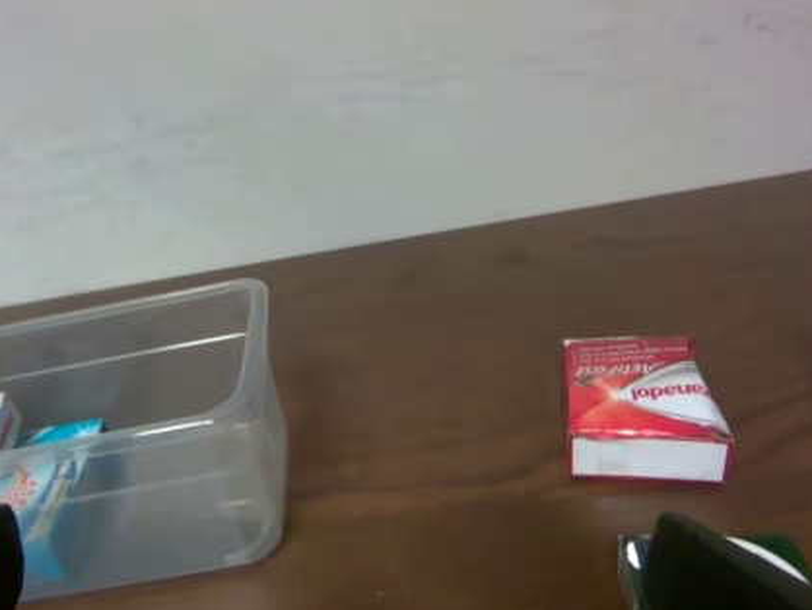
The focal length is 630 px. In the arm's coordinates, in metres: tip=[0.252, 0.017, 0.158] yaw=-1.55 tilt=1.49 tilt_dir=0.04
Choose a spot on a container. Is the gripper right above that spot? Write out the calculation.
Container: pixel (150, 362)
Going straight down, the gripper lands: below the picture
Offset right in the picture ≈ -0.132 m
Offset up in the picture ≈ 0.245 m
Picture right, in the arm's axes = (cos(yaw), sin(yaw)) = (cos(-1.55), sin(-1.55)) = (0.021, -1.000)
Picture up, in the arm's axes = (-sin(yaw), cos(yaw)) = (1.000, 0.021)
Move = offset right · picture right + offset up · picture up = -0.132 · (0.021, -1.000) + 0.245 · (1.000, 0.021) = (0.242, 0.137) m
Goal = tip + move = (0.252, 0.017) + (0.242, 0.137) = (0.494, 0.154) m
Length of the move = √(0.242² + 0.137²) = 0.278 m
Lined up (within 0.02 m)? 0.278 ≥ 0.02, so no
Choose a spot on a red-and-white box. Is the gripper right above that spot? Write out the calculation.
Red-and-white box: pixel (645, 426)
Going straight down, the gripper lands: below the picture
Offset right in the picture ≈ 0.117 m
Offset up in the picture ≈ 0.170 m
Picture right, in the arm's axes = (cos(yaw), sin(yaw)) = (cos(-1.55), sin(-1.55)) = (0.021, -1.000)
Picture up, in the arm's axes = (-sin(yaw), cos(yaw)) = (1.000, 0.021)
Move = offset right · picture right + offset up · picture up = 0.117 · (0.021, -1.000) + 0.170 · (1.000, 0.021) = (0.172, -0.113) m
Goal = tip + move = (0.252, 0.017) + (0.172, -0.113) = (0.424, -0.096) m
Length of the move = √(0.172² + (-0.113)²) = 0.206 m
Lined up (within 0.02 m)? 0.206 ≥ 0.02, so no
